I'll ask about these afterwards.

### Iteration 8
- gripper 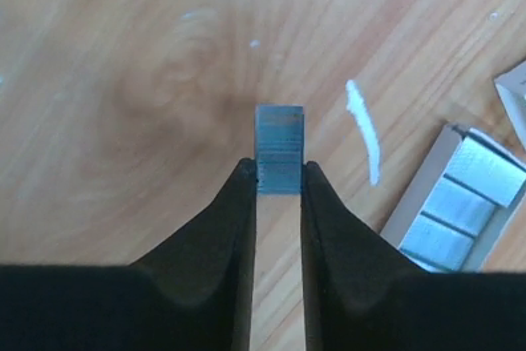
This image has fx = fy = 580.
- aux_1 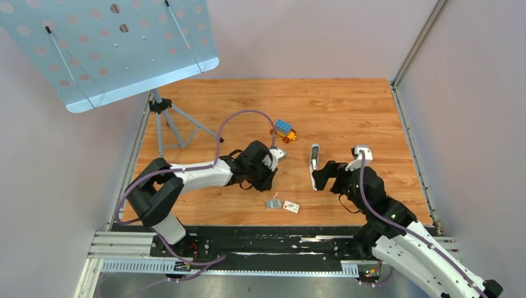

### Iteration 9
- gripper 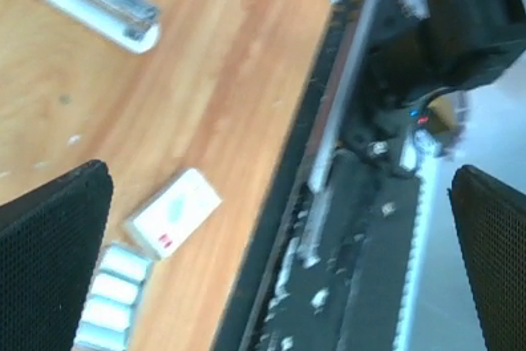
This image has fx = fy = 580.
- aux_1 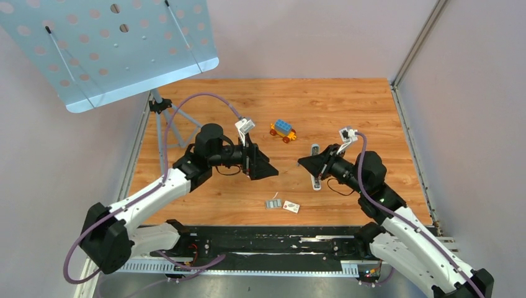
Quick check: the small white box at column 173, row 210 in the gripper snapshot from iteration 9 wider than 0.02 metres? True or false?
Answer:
True
